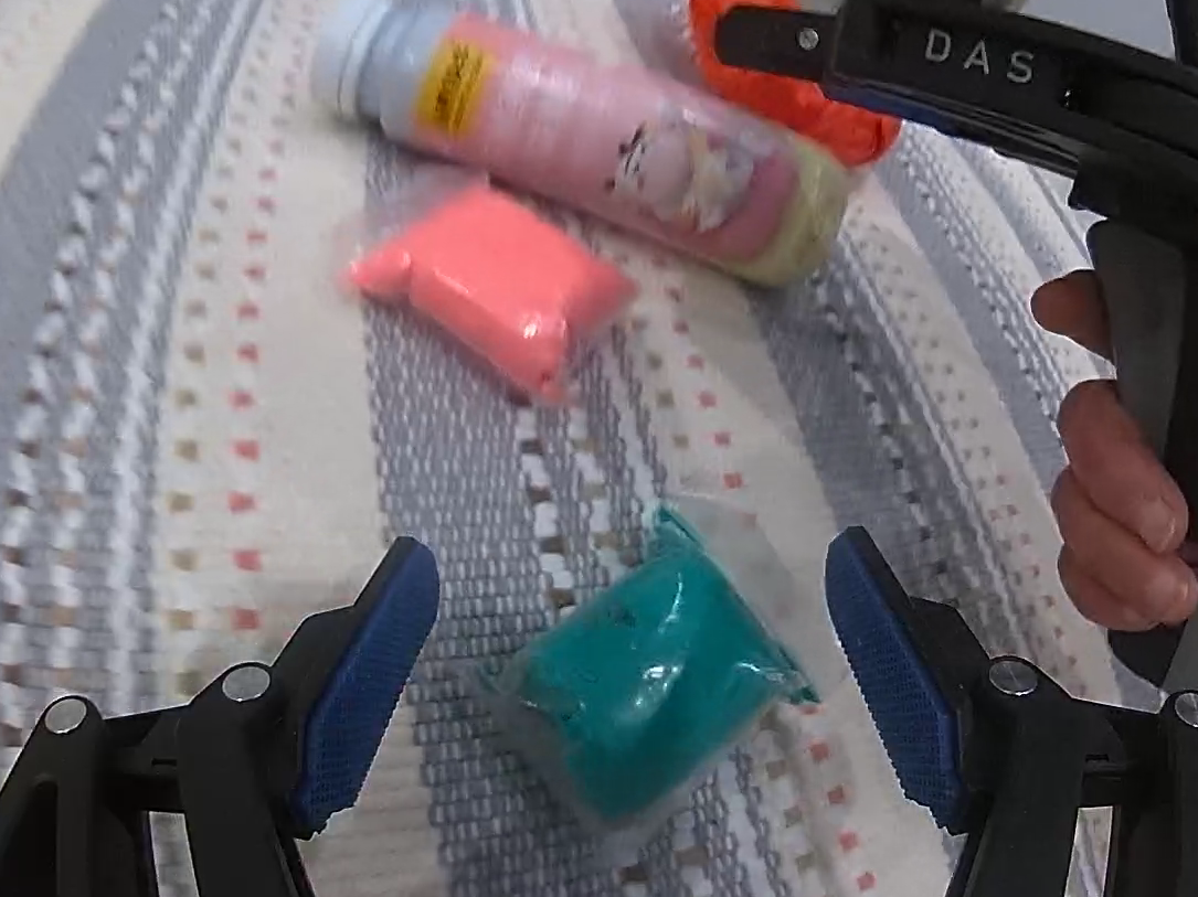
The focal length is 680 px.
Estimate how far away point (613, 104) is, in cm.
18.8
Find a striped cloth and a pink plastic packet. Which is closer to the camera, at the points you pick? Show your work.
Striped cloth: at (86, 430), depth ≈ 11.4 cm
Pink plastic packet: at (498, 276), depth ≈ 16.3 cm
Comparison: 11.4 < 16.3
Closer to the camera: striped cloth
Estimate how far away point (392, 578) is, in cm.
9.6
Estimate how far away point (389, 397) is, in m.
0.154
